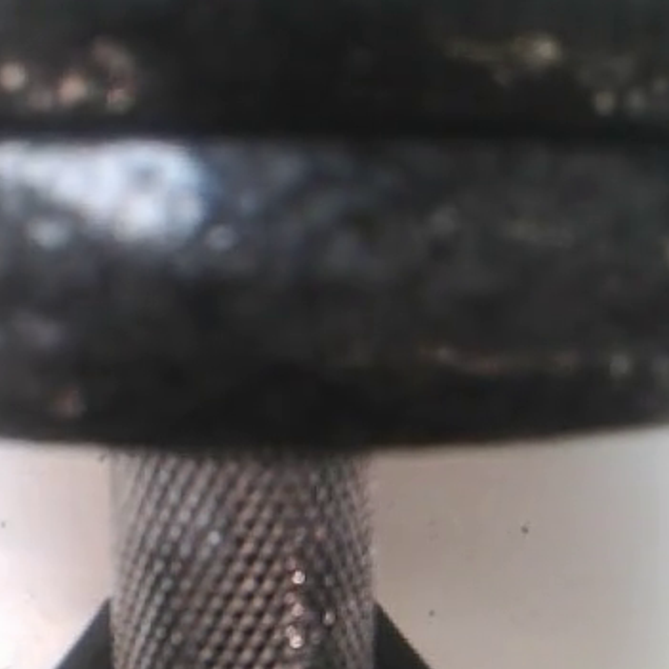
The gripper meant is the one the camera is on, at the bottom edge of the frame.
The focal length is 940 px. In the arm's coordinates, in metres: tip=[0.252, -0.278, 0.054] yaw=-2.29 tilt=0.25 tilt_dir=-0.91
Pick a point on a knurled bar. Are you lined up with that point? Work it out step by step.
Knurled bar: pixel (241, 570)
Going straight down, the gripper lands at: (238, 663)
Error right in the picture ≈ -0.002 m
Error up in the picture ≈ 0.024 m
Picture right, in the arm's axes = (cos(yaw), sin(yaw)) = (cos(-2.29), sin(-2.29)) = (-0.659, -0.752)
Picture up, in the arm's axes = (-sin(yaw), cos(yaw)) = (0.752, -0.659)
Move = error right × picture right + error up × picture up = -0.002 × (-0.659, -0.752) + 0.024 × (0.752, -0.659) = (0.019, -0.014) m
Target = tip + move = (0.252, -0.278) + (0.019, -0.014) = (0.271, -0.292) m
Distance to move = √(0.019² + (-0.014)²) = 0.024 m
Lined up (within 0.02 m)? 0.024 ≥ 0.02, so no
